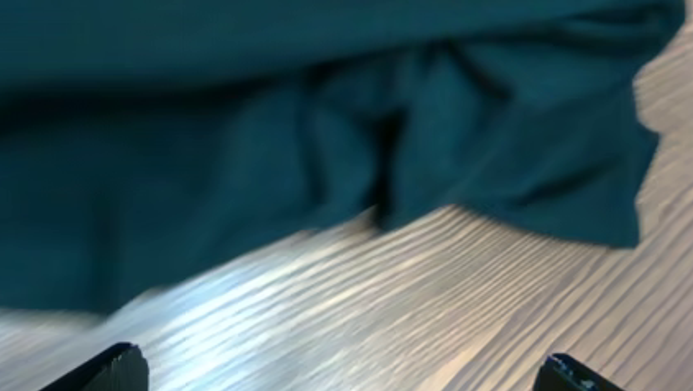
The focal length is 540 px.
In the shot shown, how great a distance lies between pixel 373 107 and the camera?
22.2 cm

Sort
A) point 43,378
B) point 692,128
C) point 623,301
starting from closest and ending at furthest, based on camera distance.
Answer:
point 43,378
point 623,301
point 692,128

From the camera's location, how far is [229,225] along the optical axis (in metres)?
0.214

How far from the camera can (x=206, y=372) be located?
0.208 meters

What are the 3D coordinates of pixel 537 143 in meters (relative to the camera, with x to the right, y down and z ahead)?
(0.093, -0.025, 0.259)

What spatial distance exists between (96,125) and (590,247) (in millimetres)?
266

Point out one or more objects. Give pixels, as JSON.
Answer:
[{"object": "cloth", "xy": [229, 84]}]

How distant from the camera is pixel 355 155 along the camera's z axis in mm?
226

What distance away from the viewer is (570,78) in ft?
0.691

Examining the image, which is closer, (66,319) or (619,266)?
(66,319)

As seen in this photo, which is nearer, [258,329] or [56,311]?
[56,311]

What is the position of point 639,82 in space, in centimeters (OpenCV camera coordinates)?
(19.6, -7.5, 35.5)

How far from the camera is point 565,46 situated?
20.7 cm

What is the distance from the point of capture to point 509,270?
11.07 inches

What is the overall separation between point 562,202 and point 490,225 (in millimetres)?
41

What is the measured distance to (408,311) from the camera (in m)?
0.251

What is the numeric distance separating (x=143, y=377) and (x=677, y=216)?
358 millimetres

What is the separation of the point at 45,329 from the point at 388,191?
144mm
